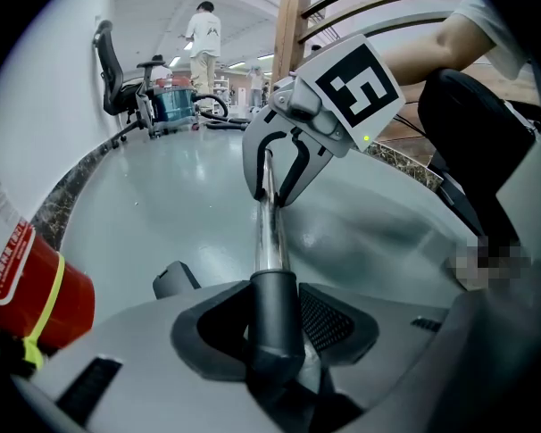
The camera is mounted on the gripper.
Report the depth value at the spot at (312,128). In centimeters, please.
12.4 centimeters
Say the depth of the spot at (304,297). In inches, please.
3.4 inches
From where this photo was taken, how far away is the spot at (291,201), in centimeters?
19.3 centimeters
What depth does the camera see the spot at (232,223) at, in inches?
8.6 inches
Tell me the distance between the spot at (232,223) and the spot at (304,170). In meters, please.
0.138 meters
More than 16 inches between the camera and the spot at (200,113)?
yes
